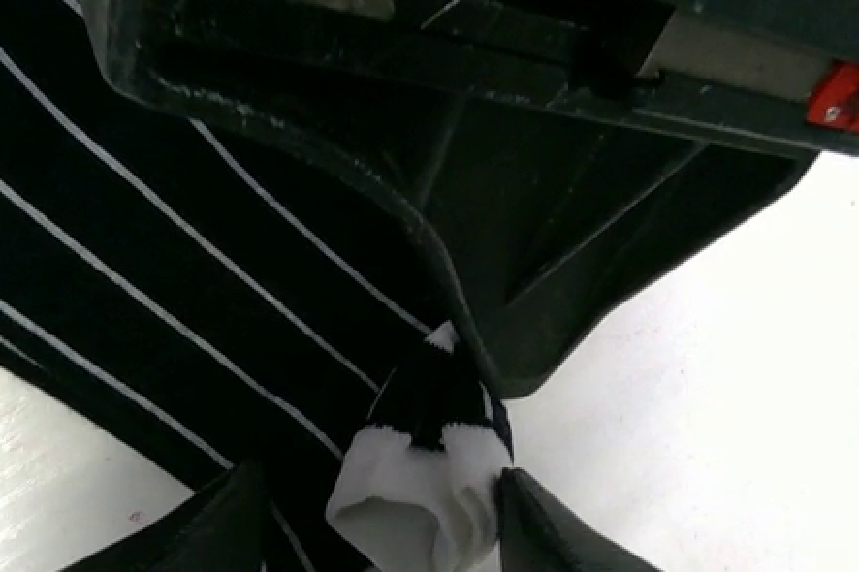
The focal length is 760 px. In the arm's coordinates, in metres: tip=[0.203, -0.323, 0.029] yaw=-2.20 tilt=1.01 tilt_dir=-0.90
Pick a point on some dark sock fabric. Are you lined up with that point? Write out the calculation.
Dark sock fabric: pixel (173, 278)
Going straight down, the gripper lands at: (380, 480)
Error right in the image ≈ -0.039 m
Error up in the image ≈ 0.040 m
Image right, in the arm's axes = (cos(yaw), sin(yaw)) = (cos(-2.20), sin(-2.20)) = (-0.589, -0.808)
Image up, in the arm's axes = (-sin(yaw), cos(yaw)) = (0.808, -0.589)
Move = error right × image right + error up × image up = -0.039 × (-0.589, -0.808) + 0.040 × (0.808, -0.589) = (0.055, 0.008) m
Goal = tip + move = (0.203, -0.323) + (0.055, 0.008) = (0.258, -0.315) m
Length of the move = √(0.055² + 0.008²) = 0.056 m
Lined up (within 0.02 m)? 0.056 ≥ 0.02, so no
